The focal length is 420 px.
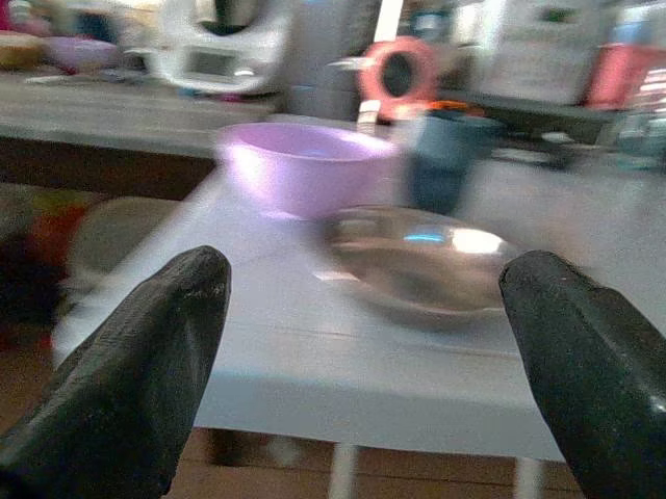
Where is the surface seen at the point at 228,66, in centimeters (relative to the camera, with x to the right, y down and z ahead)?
(-21.3, -36.9, 87.6)

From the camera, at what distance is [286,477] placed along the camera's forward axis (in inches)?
34.56

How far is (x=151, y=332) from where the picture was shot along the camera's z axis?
65 millimetres

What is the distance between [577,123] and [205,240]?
0.88 metres

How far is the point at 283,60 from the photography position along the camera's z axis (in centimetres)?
92.2

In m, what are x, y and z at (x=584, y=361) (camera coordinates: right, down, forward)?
(0.042, 0.020, 0.069)

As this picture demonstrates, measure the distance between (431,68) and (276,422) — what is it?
0.76 metres

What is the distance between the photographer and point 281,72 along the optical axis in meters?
0.95

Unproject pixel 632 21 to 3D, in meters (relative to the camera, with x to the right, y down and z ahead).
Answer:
(0.586, -0.427, 0.807)

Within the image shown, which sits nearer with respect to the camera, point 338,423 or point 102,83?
point 338,423

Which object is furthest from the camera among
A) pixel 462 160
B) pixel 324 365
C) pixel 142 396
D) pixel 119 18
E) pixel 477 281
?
pixel 119 18

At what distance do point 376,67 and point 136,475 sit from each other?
83.1cm

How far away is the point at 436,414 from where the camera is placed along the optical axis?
0.20 m

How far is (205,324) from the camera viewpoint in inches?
3.29

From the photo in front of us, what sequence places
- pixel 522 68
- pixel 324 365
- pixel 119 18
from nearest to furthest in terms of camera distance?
pixel 324 365, pixel 522 68, pixel 119 18

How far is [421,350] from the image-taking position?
21.8 cm

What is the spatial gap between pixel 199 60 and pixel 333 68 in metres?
0.29

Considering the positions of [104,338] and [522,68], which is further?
[522,68]

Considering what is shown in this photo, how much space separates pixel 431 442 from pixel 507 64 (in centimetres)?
82.4

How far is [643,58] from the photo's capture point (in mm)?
814

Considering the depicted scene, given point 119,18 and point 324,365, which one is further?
point 119,18

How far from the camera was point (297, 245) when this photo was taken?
1.016 ft

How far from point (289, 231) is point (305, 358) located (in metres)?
0.15
